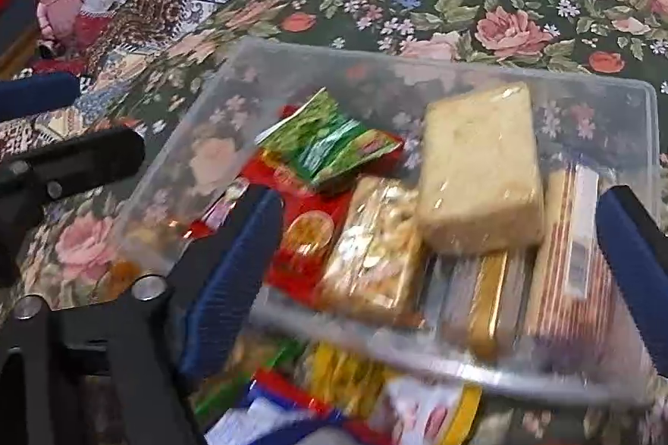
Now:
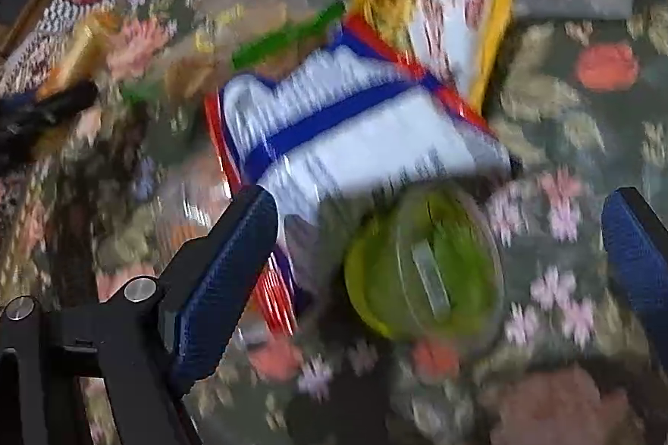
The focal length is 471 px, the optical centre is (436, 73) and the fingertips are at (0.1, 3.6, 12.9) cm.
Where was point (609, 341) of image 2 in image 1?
out of view
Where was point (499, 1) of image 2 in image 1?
[462, 415]
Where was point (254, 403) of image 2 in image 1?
out of view
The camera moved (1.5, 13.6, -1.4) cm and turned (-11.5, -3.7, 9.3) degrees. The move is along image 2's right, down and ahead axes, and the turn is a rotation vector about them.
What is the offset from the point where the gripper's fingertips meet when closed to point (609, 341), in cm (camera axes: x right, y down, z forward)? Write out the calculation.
In image 1: out of view, so can't triangulate
Estimated depth ≈ 13.0 cm
Right of the camera ≈ 5.7 cm
Down from the camera ≈ 8.9 cm
From the fingertips = (right, down, depth) − fingertips = (5.7, 8.9, 13.0) − (0.1, 3.6, 12.9) = (5.6, 5.3, 0.1) cm
Between the fingers? no
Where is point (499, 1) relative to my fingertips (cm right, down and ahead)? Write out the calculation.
In image 1: (462, 415)
Lens distortion: too large to triangulate
Estimated depth ≈ 19.5 cm
Right of the camera = (x − centre x) × depth ÷ focal length = (499 − 436) × 19.5 ÷ 471 = 2.6 cm
Down from the camera = (y − centre y) × depth ÷ focal length = (1 − 73) × 19.5 ÷ 471 = -3.0 cm
From the fingertips = (right, down, depth) − fingertips = (2.6, -3.0, 19.5) − (0.1, 3.6, 12.9) = (2.5, -6.6, 6.6) cm
Between the fingers? no
